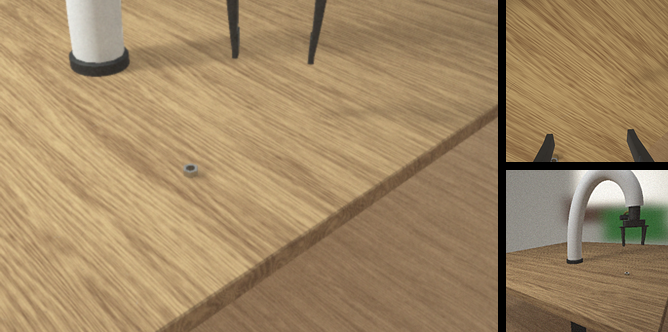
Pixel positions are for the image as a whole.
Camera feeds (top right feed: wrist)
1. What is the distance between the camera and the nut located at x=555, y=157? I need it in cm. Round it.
26 centimeters
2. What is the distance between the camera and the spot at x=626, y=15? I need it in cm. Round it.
19 centimeters
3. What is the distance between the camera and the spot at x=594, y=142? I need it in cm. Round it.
26 centimeters
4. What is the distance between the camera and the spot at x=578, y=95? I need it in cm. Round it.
23 centimeters
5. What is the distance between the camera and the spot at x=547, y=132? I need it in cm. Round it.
25 centimeters
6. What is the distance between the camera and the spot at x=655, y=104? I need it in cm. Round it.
24 centimeters
